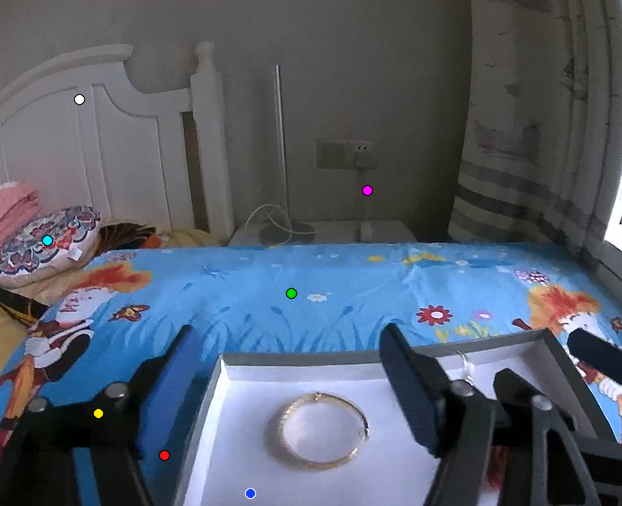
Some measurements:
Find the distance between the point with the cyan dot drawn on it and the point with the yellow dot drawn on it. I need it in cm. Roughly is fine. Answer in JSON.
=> {"result_cm": 73}
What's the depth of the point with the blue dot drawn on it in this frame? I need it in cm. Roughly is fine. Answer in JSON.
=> {"result_cm": 14}
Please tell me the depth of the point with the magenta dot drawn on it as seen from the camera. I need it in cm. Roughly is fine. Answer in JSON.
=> {"result_cm": 89}
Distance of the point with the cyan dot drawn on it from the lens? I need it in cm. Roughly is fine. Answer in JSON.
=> {"result_cm": 52}
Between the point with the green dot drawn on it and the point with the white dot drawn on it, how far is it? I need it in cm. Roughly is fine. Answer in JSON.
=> {"result_cm": 99}
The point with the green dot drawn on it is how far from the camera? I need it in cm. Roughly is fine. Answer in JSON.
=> {"result_cm": 33}
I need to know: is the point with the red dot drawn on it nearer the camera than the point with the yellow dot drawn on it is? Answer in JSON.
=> {"result": false}
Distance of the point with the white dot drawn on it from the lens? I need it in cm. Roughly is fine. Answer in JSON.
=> {"result_cm": 68}
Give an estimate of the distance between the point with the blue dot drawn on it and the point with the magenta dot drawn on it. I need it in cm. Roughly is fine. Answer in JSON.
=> {"result_cm": 85}
